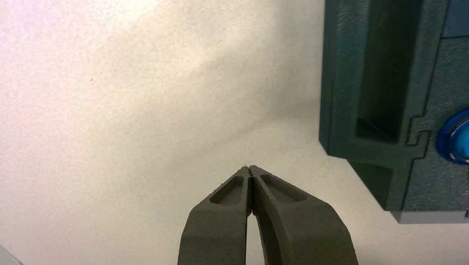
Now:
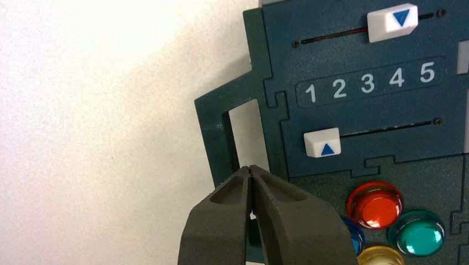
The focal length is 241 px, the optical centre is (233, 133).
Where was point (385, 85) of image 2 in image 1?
out of view
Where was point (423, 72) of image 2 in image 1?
out of view
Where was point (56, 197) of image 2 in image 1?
[26, 125]
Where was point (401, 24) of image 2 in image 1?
out of view
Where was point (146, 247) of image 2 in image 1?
[131, 185]
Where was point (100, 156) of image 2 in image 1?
[77, 76]
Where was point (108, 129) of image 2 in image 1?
[85, 42]
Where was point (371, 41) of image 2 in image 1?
out of view
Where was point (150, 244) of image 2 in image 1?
[136, 182]
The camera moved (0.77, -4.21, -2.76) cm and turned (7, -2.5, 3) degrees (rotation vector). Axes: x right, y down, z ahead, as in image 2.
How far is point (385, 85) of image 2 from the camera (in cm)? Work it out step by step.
In image 1: out of view, so can't triangulate
Depth ≈ 12.3 cm
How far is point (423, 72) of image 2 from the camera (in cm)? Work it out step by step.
In image 1: out of view, so can't triangulate
Depth ≈ 11.9 cm
